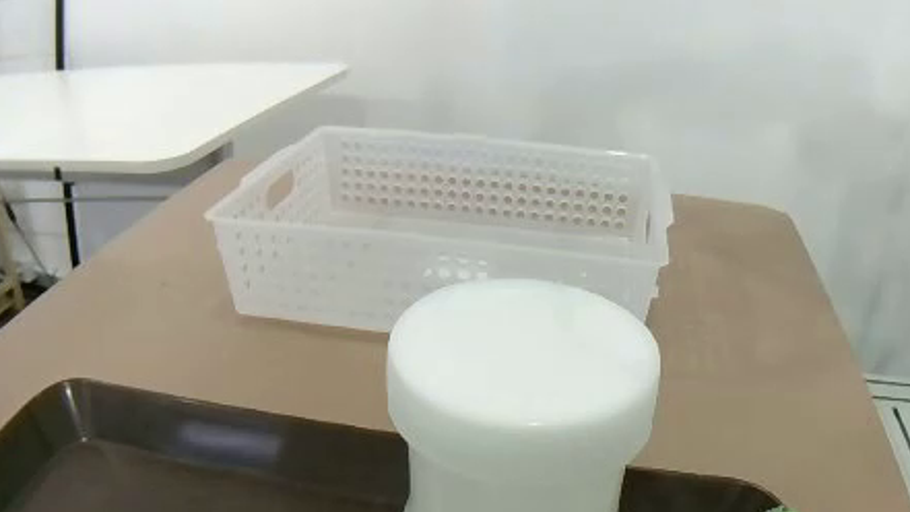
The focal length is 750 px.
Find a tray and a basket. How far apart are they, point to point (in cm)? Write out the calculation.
Tray: at (110, 482), depth ≈ 33.1 cm
Basket: at (434, 201), depth ≈ 62.2 cm
Offset across the image ≈ 22.9 cm
Depth offset = 62.2 - 33.1 = 29.1 cm
Total distance = sqrt(offset across the image^2 + depth offset^2) = sqrt(22.9^2 + 29.1^2) = 37.0 cm
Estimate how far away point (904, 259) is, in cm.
141.0
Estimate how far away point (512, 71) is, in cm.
145.5
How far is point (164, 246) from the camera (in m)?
0.556
